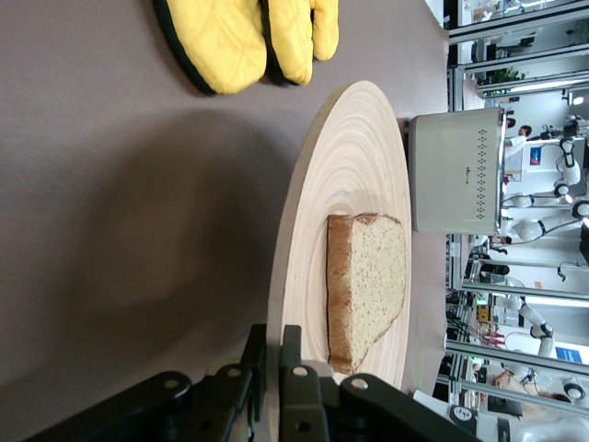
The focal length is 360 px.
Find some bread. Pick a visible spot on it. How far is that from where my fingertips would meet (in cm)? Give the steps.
Where the fingertips would meet: at (275, 359), depth ~ 16.4 cm
Bread: at (374, 276), depth ~ 29.7 cm
Ahead = object depth - fingertip depth = 29.7 - 16.4 = 13.3 cm
Right of the fingertips ~ 7.4 cm
Down from the fingertips ~ -1.9 cm
Distance = sqrt(ahead**2 + right**2 + down**2) = sqrt(13.3**2 + 7.4**2 + (-1.9)**2) = 15.3 cm
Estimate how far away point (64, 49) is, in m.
0.16
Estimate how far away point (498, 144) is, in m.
0.64
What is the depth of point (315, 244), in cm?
24.8
